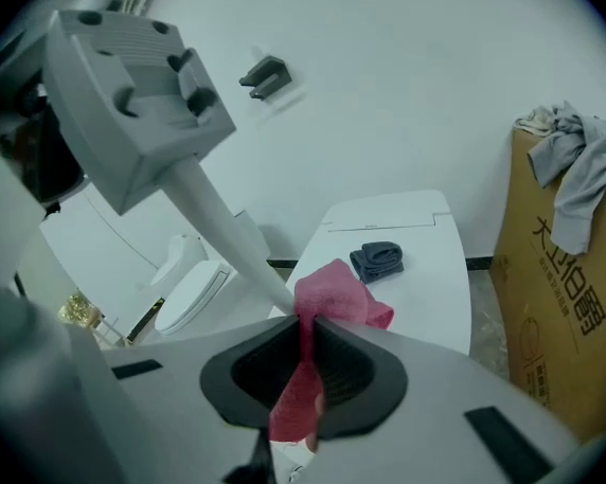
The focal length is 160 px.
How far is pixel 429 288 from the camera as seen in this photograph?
225 mm

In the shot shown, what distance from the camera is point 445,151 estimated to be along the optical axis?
381mm

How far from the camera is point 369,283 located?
0.289 meters

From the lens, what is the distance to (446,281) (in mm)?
217

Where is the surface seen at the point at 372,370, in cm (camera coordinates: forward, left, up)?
(4.9, -2.7, -5.0)

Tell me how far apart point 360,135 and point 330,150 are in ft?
0.434

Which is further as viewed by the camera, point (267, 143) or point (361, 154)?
point (267, 143)

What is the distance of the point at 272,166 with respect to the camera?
0.729 m

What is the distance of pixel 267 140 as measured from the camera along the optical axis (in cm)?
65.0

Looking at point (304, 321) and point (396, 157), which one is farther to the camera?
point (396, 157)

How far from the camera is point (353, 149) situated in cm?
53.1

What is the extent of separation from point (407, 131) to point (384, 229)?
1.170 ft

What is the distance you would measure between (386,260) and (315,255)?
0.645 feet

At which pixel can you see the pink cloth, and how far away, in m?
(334,298), 0.111 m

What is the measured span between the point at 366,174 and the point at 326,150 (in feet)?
0.586

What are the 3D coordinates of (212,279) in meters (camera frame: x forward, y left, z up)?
(0.652, 0.401, -0.163)

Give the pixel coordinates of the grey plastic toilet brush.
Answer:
(140, 73)

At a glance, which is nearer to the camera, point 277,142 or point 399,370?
point 399,370

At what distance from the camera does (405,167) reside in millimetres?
482
